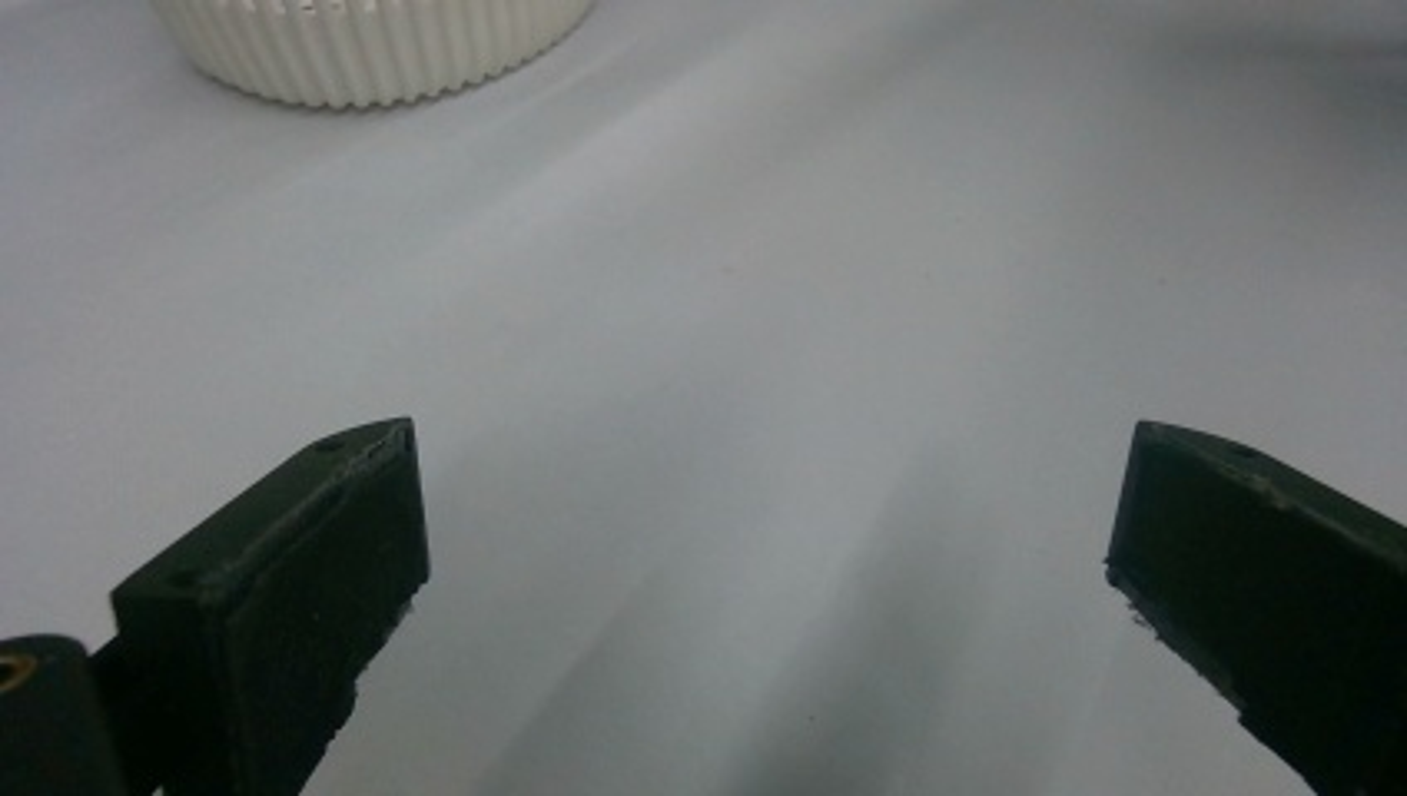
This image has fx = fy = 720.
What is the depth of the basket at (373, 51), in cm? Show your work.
Real size ≈ 10.4 cm
Opposite edges: (187, 54), (539, 54)
Size in pixels = 539 - 187 = 352 px
Distance from the camera = focal length × real size / size in pixels = 720 × 10.4 / 352 = 21.3 cm
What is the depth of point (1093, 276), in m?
0.203
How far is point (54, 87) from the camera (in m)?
0.220
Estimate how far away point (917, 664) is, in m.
0.135
